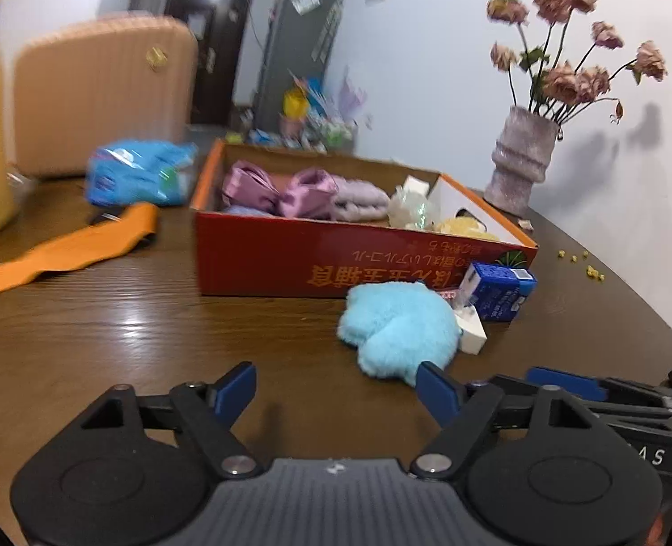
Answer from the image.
From the lens, point (175, 319) is about 0.217 m away.
The 3D distance between point (188, 190) and point (179, 55) comes to 0.200 m.
In camera coordinates, point (188, 190) has a depth of 0.377 m.
Checking point (179, 55) against point (344, 480), the one with less depth is point (344, 480).
Between point (529, 353) and point (518, 48), the more distant from the lens is point (518, 48).
Along the camera's viewing axis, point (96, 378) is 0.158 m out.
